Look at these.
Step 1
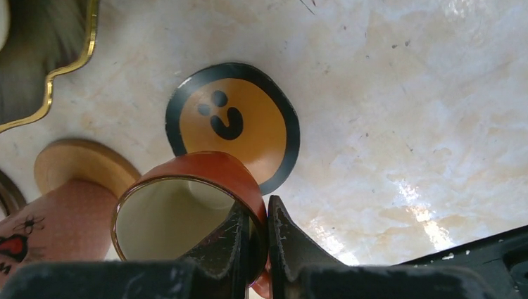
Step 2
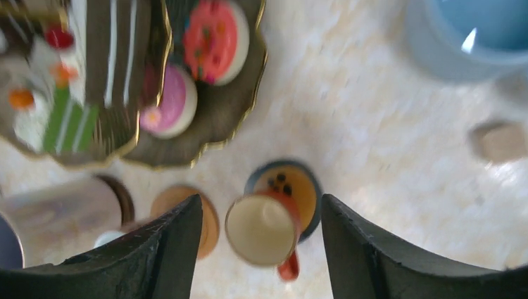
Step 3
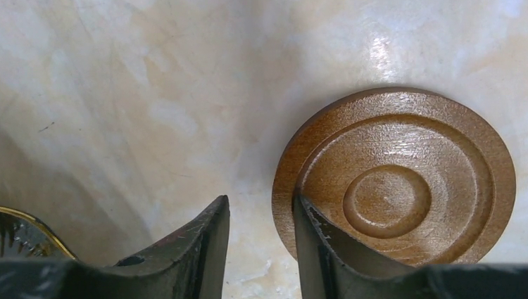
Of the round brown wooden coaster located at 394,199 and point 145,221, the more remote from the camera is point 145,221.
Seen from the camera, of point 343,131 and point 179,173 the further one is point 179,173.
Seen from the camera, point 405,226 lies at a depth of 15cm.
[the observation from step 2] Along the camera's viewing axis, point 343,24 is 26cm out.
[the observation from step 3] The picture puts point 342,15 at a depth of 13cm.
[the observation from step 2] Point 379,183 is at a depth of 27cm.
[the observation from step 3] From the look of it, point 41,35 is 15cm from the camera.
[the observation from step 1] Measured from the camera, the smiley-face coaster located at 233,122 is 18cm away.
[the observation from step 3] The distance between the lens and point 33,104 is 16cm.
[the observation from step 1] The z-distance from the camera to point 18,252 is 15cm.
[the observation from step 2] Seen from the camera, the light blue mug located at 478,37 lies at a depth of 23cm.
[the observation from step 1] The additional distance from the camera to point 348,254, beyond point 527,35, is 9cm.
